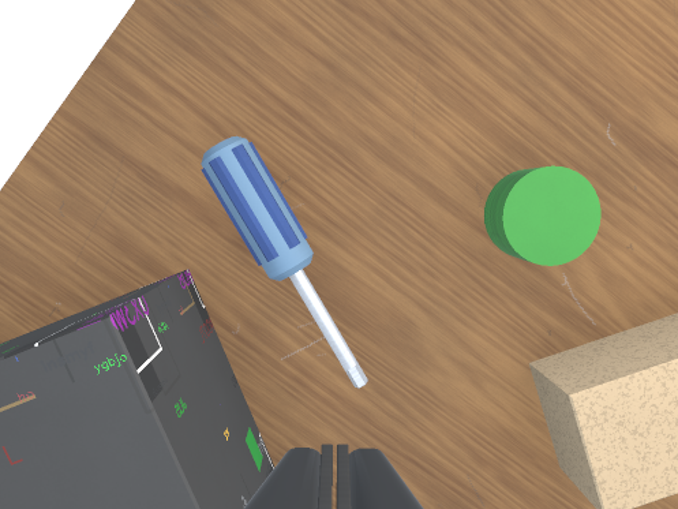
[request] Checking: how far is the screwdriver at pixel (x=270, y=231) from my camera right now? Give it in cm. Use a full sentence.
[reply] From where the picture was taken, the screwdriver at pixel (x=270, y=231) is about 23 centimetres away.
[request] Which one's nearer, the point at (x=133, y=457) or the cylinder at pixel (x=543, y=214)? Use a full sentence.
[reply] Out of the point at (x=133, y=457) and the cylinder at pixel (x=543, y=214), closest to the camera is the point at (x=133, y=457).
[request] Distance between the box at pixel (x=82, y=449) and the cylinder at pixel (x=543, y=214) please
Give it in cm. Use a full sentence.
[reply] From the box at pixel (x=82, y=449) to the cylinder at pixel (x=543, y=214) it is 19 centimetres.
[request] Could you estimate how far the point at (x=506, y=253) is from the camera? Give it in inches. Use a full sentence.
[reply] The point at (x=506, y=253) has a depth from the camera of 10 inches.
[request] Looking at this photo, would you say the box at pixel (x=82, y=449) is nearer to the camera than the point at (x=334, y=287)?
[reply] Yep.
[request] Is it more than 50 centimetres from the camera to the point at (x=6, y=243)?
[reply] Nope.
